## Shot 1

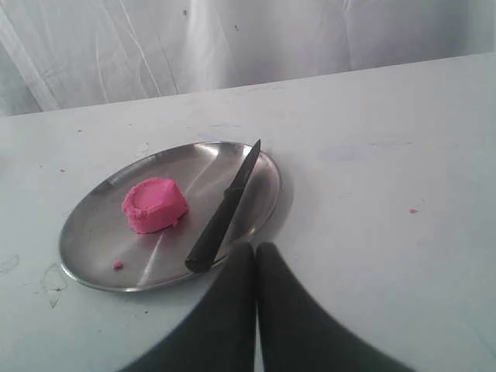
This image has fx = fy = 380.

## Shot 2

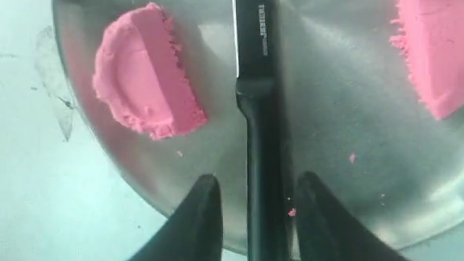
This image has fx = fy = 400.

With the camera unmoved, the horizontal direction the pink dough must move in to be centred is left.
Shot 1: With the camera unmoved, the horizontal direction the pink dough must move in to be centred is right.
